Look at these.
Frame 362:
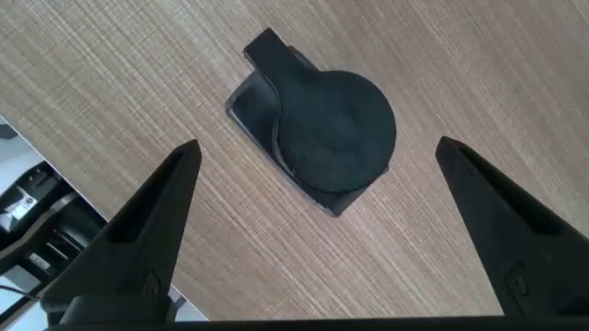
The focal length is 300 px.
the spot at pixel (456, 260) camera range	22 centimetres.
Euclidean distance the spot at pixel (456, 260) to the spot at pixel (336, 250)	9 centimetres.
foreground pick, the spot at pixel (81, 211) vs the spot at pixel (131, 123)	The spot at pixel (131, 123).
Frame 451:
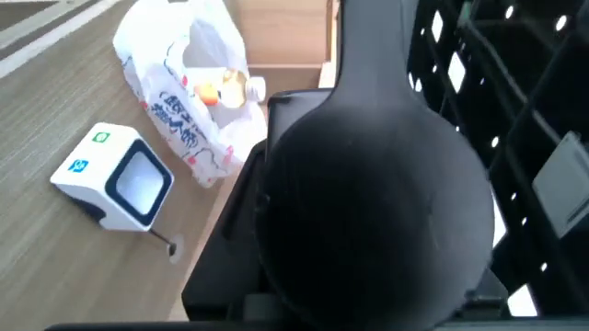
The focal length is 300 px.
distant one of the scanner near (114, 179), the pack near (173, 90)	The pack.
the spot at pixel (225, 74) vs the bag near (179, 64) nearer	The bag near (179, 64).
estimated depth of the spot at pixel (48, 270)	33 centimetres.
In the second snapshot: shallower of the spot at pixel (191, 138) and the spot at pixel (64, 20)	The spot at pixel (64, 20).
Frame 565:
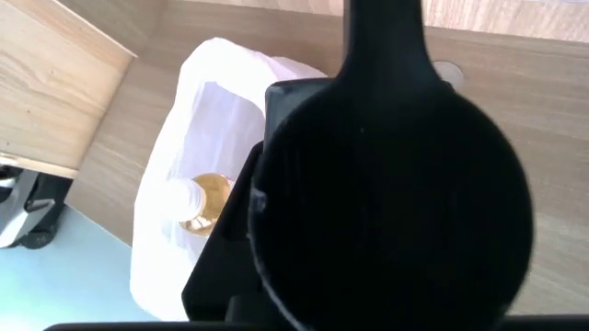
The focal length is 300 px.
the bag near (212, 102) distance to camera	41 centimetres.
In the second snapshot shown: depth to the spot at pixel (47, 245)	33 centimetres.
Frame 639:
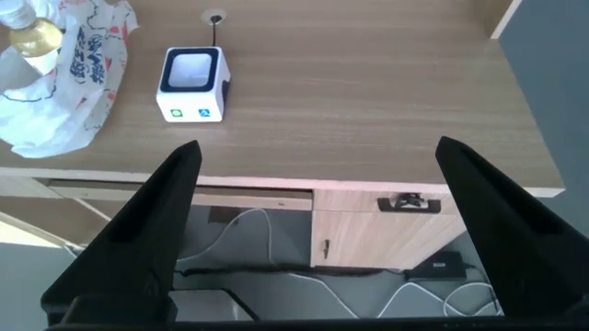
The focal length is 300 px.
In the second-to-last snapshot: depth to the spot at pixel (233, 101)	41 centimetres.
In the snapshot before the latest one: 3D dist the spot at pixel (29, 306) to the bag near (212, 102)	168 centimetres.
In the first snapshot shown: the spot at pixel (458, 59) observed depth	21 centimetres.
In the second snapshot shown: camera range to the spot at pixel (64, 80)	34 centimetres.
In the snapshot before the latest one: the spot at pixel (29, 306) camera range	141 centimetres.
